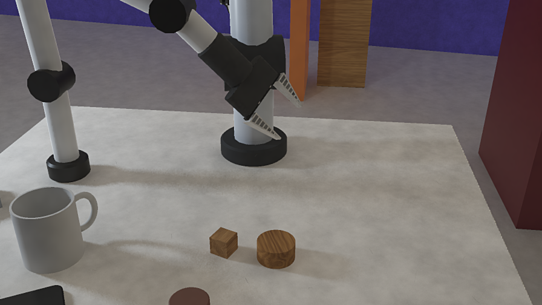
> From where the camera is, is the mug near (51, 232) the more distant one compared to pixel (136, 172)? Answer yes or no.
no
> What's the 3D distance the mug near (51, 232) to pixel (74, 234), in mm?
about 36 mm
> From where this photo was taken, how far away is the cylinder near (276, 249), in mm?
about 737 mm
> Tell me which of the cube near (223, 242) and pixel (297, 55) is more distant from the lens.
pixel (297, 55)
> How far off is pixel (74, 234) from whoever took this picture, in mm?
about 738 mm
